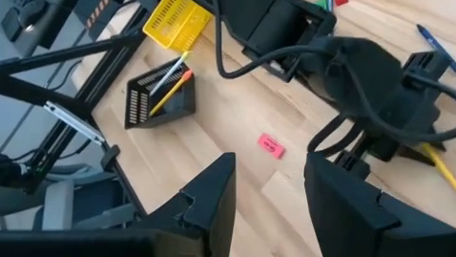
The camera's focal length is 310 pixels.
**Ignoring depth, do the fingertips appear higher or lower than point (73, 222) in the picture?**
higher

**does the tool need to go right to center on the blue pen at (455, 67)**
yep

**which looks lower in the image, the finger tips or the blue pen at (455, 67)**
the finger tips

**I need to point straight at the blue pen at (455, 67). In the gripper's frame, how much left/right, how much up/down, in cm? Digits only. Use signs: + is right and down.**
26.0, 3.0

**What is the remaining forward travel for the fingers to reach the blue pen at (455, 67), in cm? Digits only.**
29.5

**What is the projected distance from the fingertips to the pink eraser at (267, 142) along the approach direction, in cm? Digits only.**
35.7

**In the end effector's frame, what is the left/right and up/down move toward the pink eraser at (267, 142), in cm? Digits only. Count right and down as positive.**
2.7, 16.7

